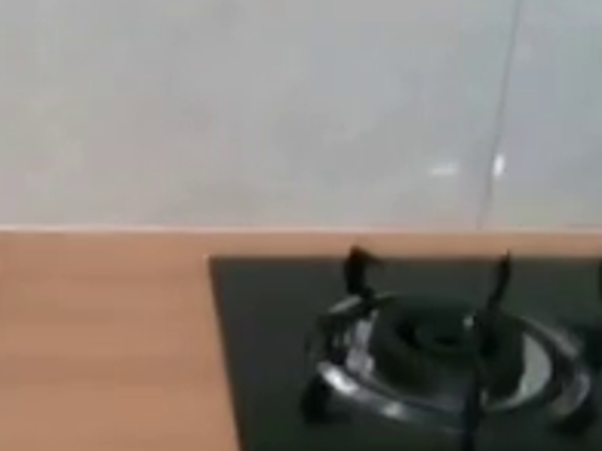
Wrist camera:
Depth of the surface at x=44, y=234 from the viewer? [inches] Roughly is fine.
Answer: 38 inches.
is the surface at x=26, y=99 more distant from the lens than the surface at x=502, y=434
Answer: Yes.
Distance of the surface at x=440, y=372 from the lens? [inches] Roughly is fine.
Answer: 30 inches.
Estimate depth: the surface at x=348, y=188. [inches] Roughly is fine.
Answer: 41 inches.
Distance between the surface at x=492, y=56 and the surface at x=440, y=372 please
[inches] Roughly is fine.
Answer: 14 inches.
